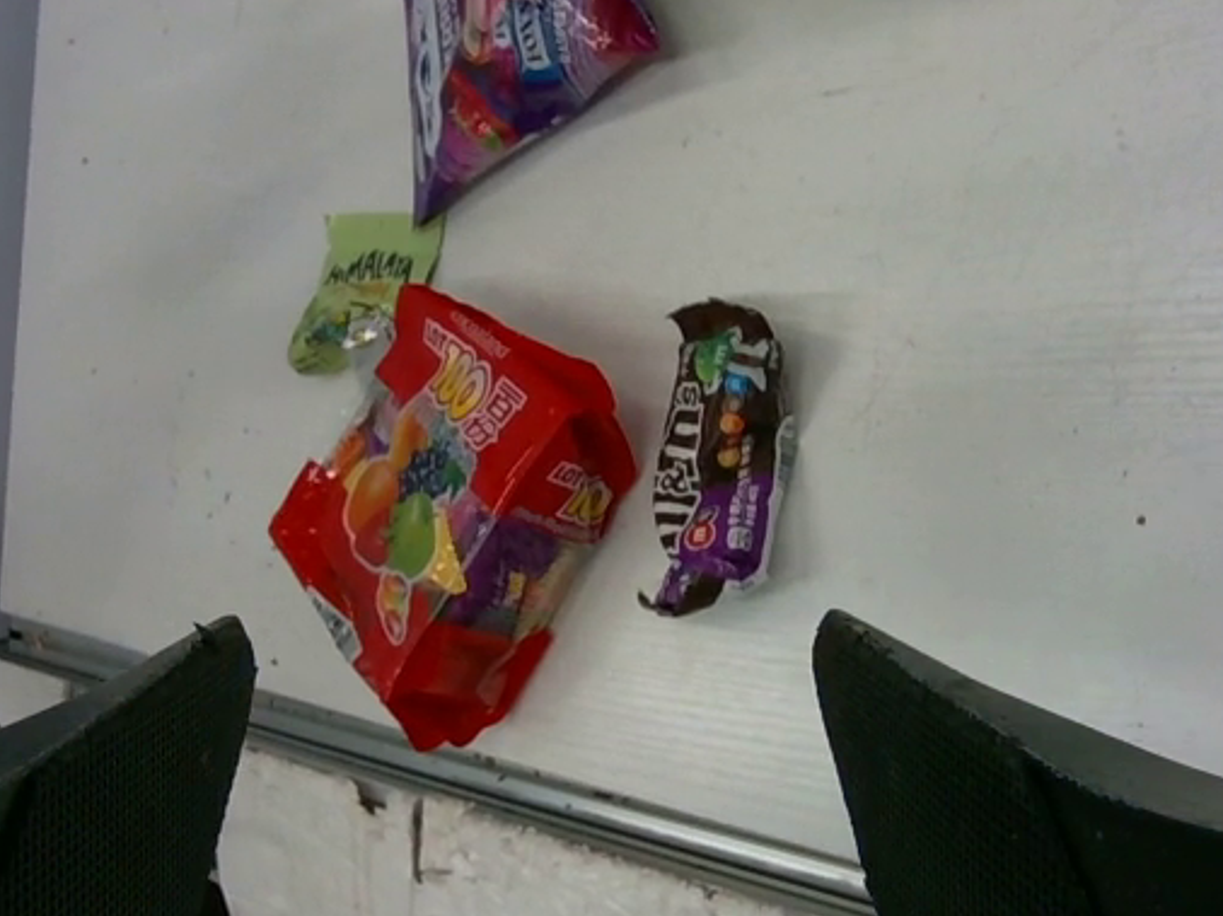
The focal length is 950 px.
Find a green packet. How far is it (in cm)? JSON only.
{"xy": [375, 252], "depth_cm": 49.6}
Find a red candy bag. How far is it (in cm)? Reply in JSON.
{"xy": [436, 542], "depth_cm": 37.7}
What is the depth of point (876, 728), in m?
0.119
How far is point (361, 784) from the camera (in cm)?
47.1
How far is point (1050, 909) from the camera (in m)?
0.082
